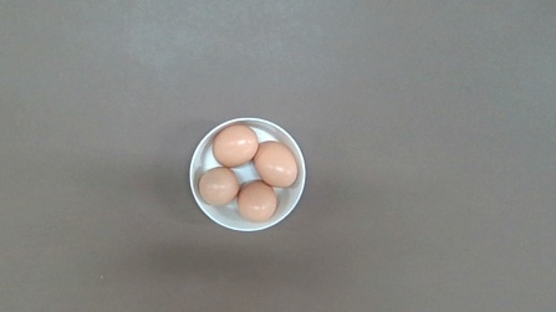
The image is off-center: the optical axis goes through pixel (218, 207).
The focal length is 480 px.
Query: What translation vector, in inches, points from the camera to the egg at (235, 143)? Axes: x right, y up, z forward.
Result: [0.7, 2.5, 19.3]
